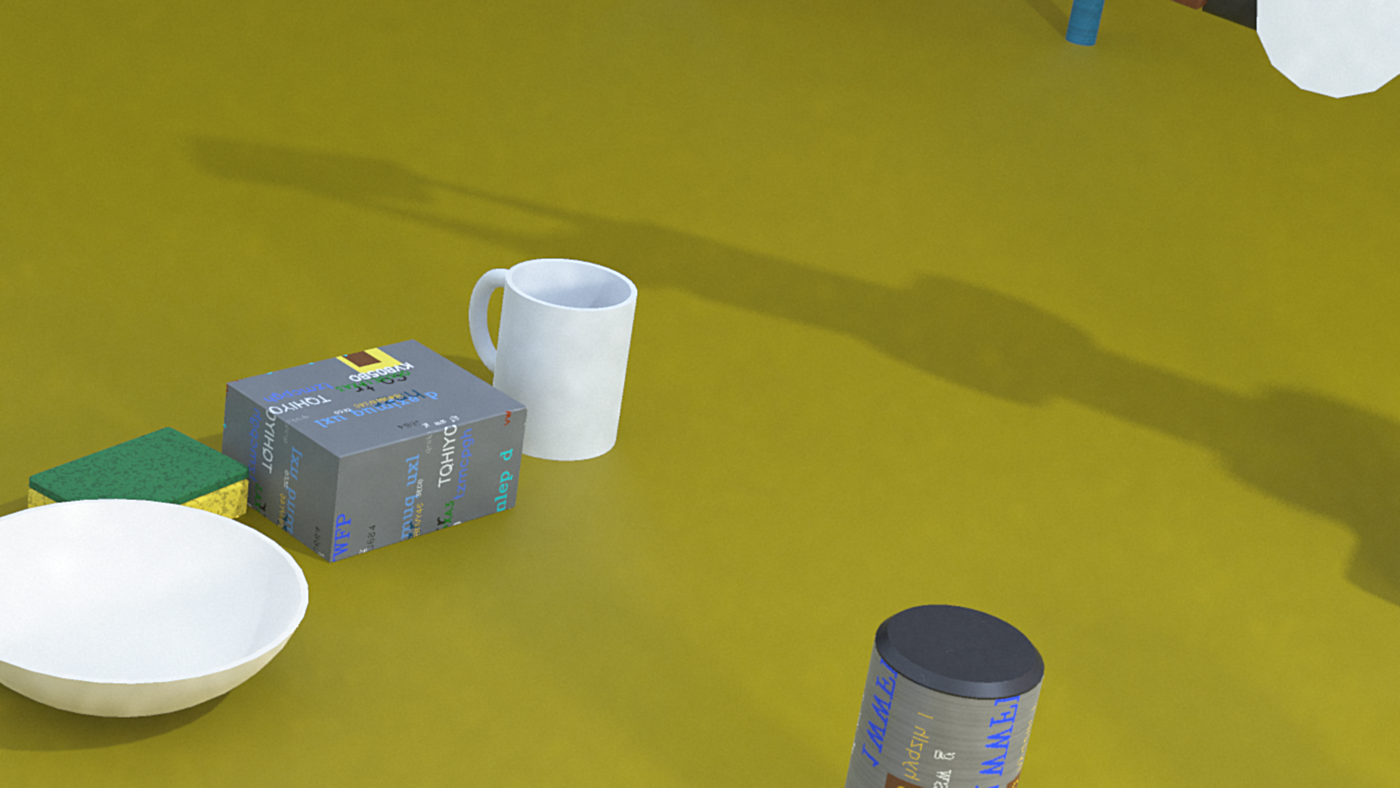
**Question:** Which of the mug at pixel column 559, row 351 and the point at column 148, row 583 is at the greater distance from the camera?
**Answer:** The more distant is the mug at pixel column 559, row 351.

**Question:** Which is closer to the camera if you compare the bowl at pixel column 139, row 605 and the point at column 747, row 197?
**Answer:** the bowl at pixel column 139, row 605

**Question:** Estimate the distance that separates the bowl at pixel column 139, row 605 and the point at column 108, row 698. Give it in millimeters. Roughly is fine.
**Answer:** Estimated: 120 millimeters.

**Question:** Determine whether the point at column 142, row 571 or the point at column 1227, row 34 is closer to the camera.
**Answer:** the point at column 142, row 571

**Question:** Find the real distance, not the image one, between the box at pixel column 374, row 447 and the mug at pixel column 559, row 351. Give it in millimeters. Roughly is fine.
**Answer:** Just about 152 millimeters.

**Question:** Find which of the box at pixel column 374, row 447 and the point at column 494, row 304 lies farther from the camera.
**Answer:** Looks like the point at column 494, row 304.

